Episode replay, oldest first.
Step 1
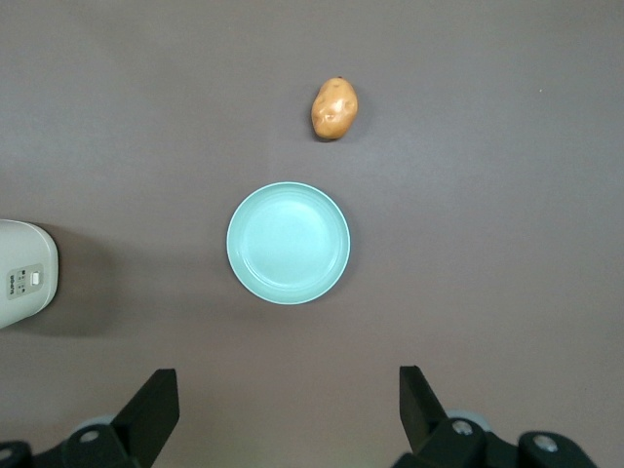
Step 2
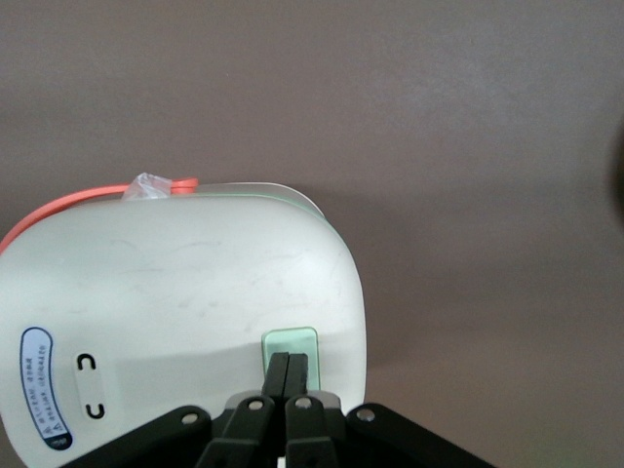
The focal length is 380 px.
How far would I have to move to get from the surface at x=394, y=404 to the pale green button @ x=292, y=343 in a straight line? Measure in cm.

27.0

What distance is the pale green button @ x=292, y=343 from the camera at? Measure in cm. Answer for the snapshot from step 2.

17.6

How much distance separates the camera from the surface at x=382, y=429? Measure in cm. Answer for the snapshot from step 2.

9.5

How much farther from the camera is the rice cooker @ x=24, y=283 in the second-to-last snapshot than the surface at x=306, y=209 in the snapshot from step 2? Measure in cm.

35.8

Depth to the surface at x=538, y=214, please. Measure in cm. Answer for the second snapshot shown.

36.1

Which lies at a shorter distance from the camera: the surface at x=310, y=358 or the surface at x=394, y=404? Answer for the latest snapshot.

surface at x=310, y=358

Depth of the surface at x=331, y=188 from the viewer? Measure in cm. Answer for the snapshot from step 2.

34.7

